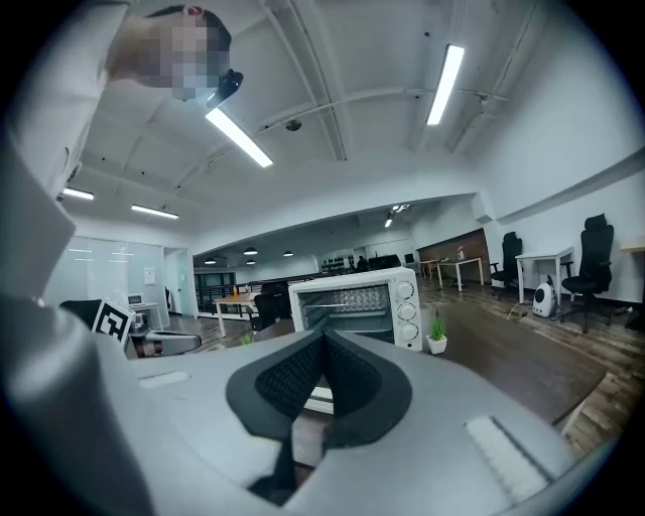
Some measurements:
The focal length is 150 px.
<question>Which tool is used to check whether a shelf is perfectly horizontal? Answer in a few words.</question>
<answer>A spirit level</answer>
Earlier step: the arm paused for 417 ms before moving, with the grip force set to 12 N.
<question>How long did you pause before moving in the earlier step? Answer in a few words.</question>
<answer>417 ms</answer>
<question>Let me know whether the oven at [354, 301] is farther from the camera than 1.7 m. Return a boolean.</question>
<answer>False</answer>
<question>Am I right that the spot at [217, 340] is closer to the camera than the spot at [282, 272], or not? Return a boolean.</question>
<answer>True</answer>
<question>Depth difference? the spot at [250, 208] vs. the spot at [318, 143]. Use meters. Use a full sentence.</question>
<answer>Subtracting the depth of the spot at [318, 143] from that of the spot at [250, 208] gives 0.95 m.</answer>
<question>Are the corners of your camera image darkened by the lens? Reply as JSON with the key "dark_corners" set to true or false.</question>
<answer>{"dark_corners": true}</answer>
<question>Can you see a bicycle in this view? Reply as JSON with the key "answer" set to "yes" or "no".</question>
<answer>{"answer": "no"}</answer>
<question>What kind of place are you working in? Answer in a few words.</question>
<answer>A large open office space</answer>
